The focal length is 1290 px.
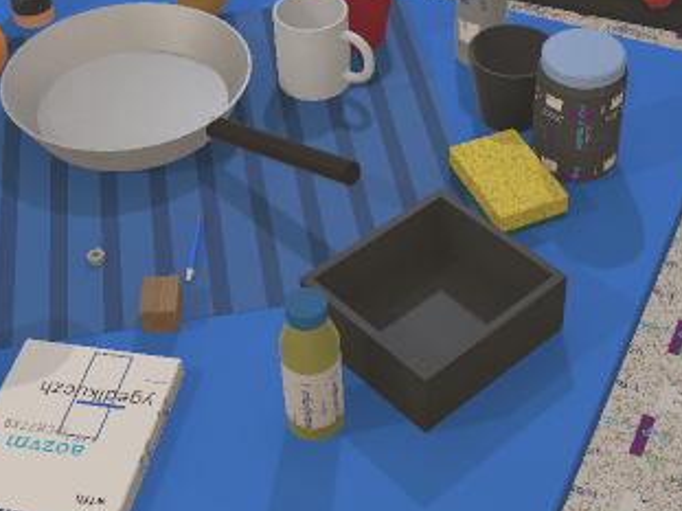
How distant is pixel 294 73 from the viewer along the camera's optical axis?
1.269 m

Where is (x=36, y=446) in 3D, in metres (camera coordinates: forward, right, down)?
(0.976, -0.222, 0.139)

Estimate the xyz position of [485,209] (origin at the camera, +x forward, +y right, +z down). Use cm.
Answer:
(114.5, 12.9, -4.1)

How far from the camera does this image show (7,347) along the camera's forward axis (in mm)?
1072

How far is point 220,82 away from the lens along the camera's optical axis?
130.8cm

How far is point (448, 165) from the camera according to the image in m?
1.208

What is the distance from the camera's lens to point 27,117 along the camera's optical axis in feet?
4.129

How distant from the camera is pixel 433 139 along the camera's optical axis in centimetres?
123.6

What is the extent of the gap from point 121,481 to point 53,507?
0.049 m

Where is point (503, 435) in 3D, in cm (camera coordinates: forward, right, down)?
(98.4, 12.3, 13.6)

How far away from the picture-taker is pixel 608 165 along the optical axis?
117.5cm

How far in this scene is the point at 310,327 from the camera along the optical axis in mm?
912

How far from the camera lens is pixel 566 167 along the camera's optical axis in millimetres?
1166

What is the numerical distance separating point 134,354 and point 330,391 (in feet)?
0.571
